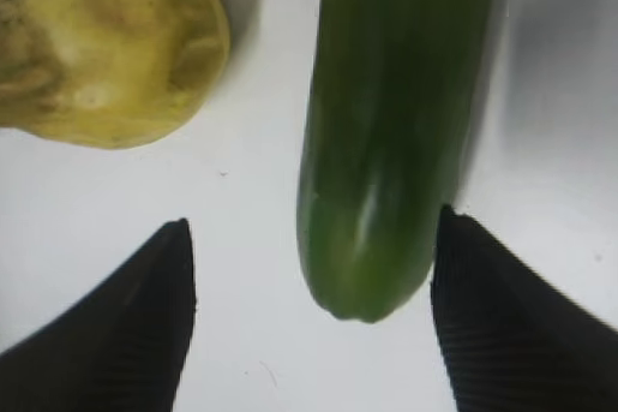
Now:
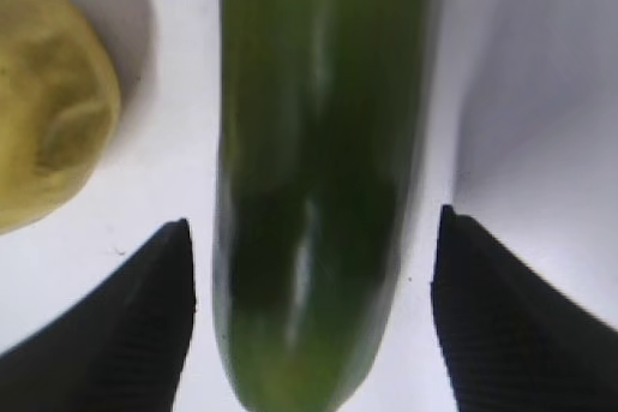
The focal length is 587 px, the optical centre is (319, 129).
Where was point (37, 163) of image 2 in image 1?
[169, 81]
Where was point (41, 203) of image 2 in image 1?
[166, 118]
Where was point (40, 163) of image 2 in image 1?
[170, 81]
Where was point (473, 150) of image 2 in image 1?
[532, 96]
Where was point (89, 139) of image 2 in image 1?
[207, 69]
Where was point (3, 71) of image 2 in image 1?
[150, 3]
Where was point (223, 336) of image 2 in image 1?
[306, 234]
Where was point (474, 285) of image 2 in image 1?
on the gripper
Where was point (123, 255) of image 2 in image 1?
[218, 183]
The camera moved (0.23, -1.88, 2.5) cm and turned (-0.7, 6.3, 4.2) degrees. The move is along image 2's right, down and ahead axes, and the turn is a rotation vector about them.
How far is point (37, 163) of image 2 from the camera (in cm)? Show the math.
In image 1: (169, 81)
Lens distortion: small
With the camera's turn undone = (169, 81) rotated by (0.7, -6.3, -4.2) degrees = (94, 86)
Parallax in y = 86 - 163 = -77 px
Pixels from centre = 86 - 129 = -43 px
Depth = (focal length * move down - pixels from centre * move ahead) / parallax = (587 * (-1.88) - (-43) * 2.5) / (-77) = (-1103.56 - (-107.5)) / (-77) = -996.06 / (-77) = 12.9 cm
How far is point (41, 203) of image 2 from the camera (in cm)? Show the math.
In image 1: (166, 118)
Lens distortion: small
With the camera's turn undone = (166, 118) rotated by (0.7, -6.3, -4.2) degrees = (94, 124)
Parallax in y = 124 - 203 = -79 px
Pixels from centre = 124 - 129 = -5 px
Depth = (focal length * move down - pixels from centre * move ahead) / parallax = (587 * (-1.88) - (-5) * 2.5) / (-79) = (-1103.56 - (-12.5)) / (-79) = -1091.06 / (-79) = 13.8 cm
